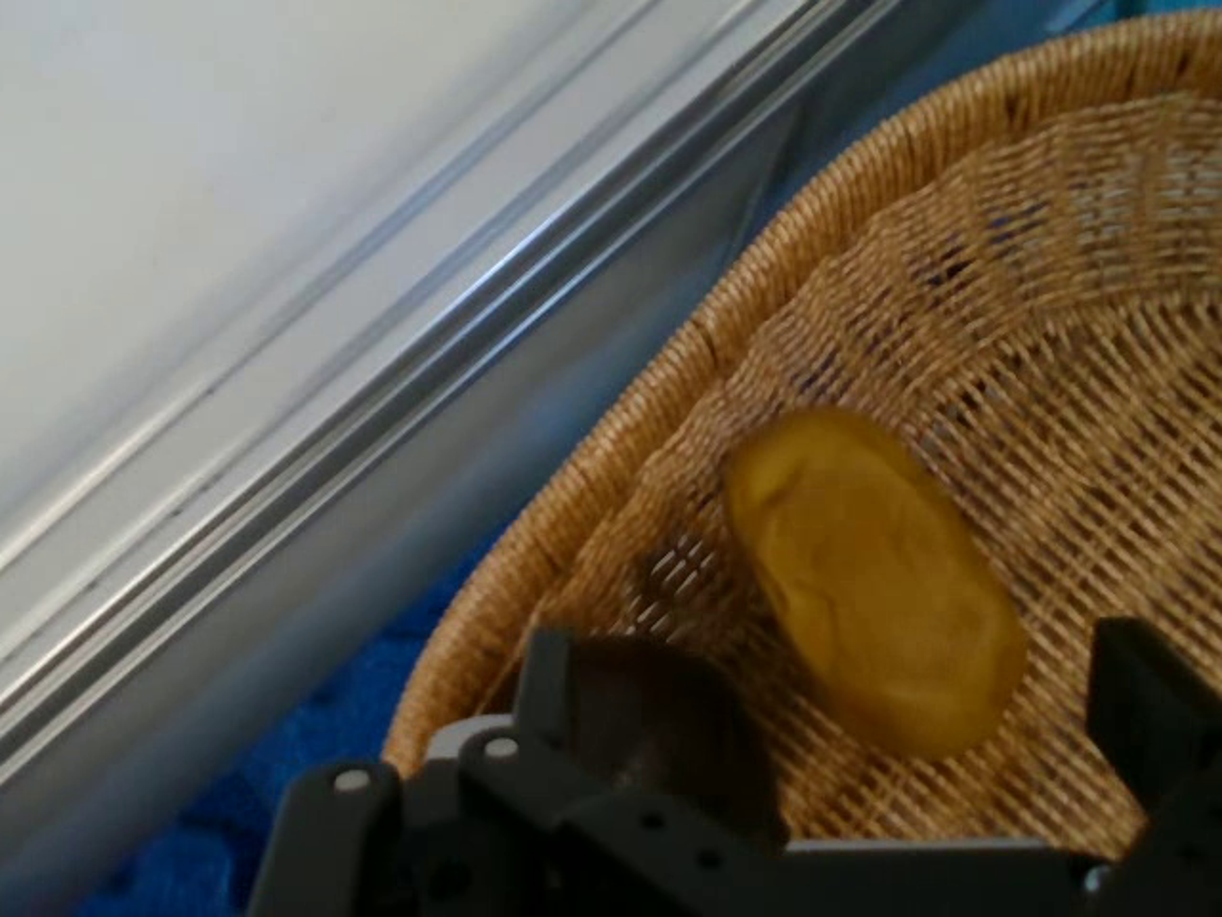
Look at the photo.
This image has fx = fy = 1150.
### Horizontal direction for moving the potato to the dark fruit at [669, 717]? (left/right)
A) right
B) left
B

### Quick one: in the image, is the potato down or up from the dark fruit at [669, 717]?
A) down
B) up
B

### Is the potato narrow enough for the jaws at an opening of 4.6 in?
A) Yes
B) No
A

